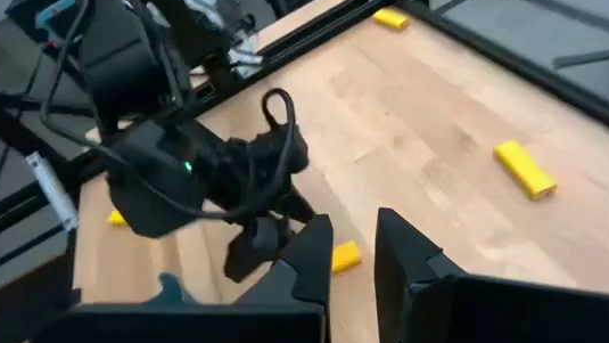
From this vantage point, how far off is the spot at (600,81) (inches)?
Approx. 57 in
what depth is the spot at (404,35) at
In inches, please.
Approx. 26 in
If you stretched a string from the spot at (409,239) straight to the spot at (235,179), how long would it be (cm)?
Approx. 26 cm
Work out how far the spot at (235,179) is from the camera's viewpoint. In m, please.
Approx. 0.33 m
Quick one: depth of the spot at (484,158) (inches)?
Approx. 18 in
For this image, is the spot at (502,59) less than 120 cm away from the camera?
Yes
